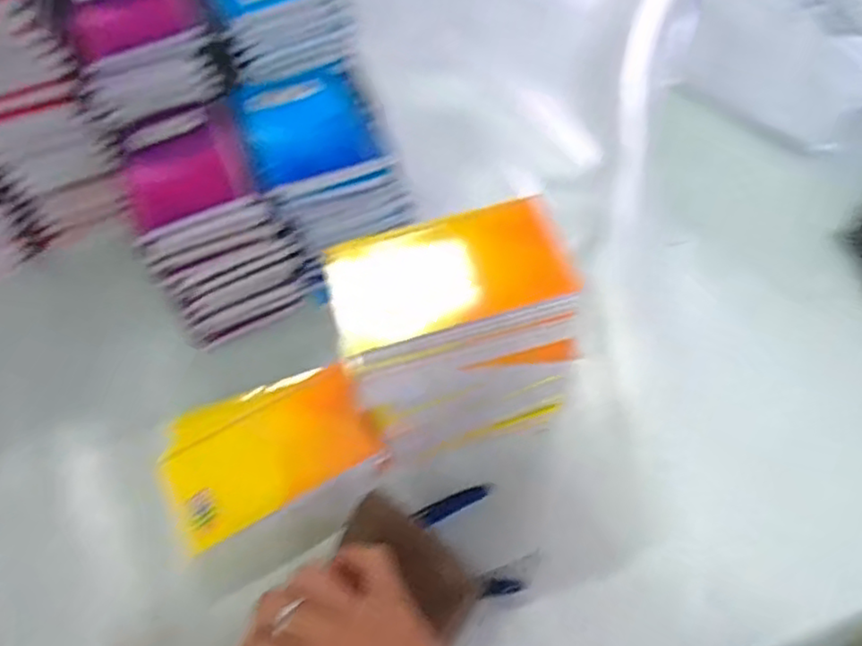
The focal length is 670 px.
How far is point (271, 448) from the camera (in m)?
0.45
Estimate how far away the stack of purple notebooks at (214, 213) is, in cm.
54.5
